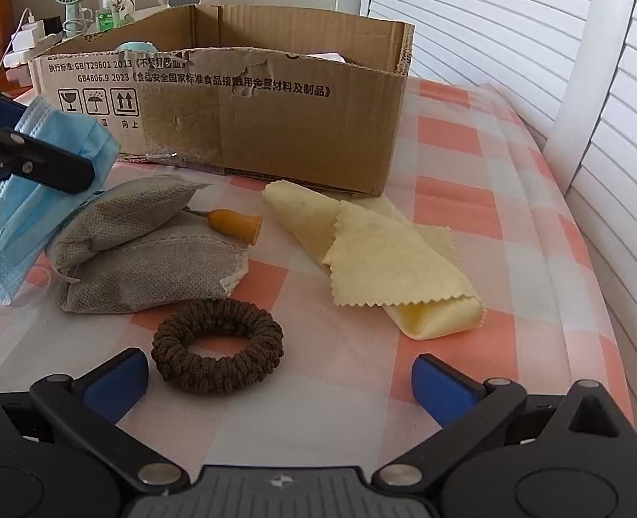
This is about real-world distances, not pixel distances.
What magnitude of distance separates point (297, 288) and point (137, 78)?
156 mm

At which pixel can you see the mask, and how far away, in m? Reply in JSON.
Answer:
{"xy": [30, 220], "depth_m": 0.141}

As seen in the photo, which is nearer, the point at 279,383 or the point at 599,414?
the point at 599,414

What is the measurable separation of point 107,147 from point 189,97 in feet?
0.209

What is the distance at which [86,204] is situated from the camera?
0.156m

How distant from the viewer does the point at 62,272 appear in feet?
0.482

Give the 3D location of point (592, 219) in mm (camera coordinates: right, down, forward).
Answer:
(250, -35, 310)

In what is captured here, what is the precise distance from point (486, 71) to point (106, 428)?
1.915ft

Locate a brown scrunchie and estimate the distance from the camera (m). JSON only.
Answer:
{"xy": [218, 345], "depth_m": 0.155}

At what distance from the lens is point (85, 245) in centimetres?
15.1

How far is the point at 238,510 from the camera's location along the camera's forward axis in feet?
0.158

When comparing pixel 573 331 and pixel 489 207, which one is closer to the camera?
pixel 573 331

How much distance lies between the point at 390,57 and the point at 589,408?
1.323ft

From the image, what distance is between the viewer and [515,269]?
205 millimetres

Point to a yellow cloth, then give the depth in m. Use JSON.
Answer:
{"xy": [382, 258], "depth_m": 0.162}

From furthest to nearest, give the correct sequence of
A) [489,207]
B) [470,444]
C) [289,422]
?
[489,207] > [289,422] > [470,444]

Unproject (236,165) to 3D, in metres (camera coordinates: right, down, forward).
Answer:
(-0.049, -0.056, 0.238)

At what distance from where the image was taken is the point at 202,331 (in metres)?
0.153

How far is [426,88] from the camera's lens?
0.409m

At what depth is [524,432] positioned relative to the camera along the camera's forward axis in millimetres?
80
